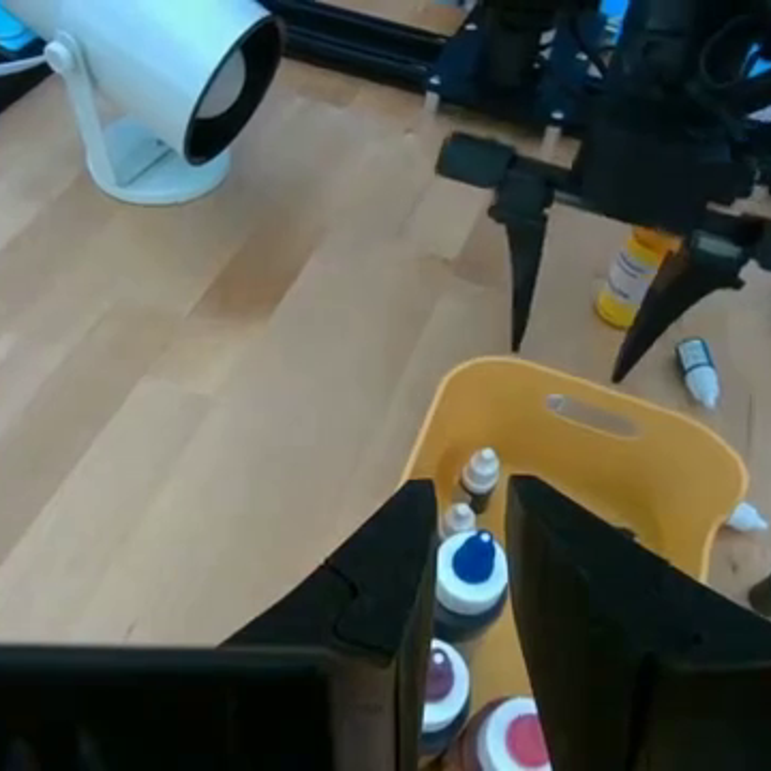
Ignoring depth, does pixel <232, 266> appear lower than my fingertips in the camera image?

No.

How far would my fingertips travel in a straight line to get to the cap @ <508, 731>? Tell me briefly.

About 14.3 cm straight-line.

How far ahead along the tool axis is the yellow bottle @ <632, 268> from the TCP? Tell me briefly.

Roughly 33.2 cm.

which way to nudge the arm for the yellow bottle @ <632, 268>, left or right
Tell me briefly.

The yellow bottle @ <632, 268>? right.

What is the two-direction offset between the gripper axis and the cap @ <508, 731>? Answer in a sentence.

Move the gripper 2.7 cm to the right and 12.0 cm down.

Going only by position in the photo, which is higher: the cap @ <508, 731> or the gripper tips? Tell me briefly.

The gripper tips are higher in the photo.

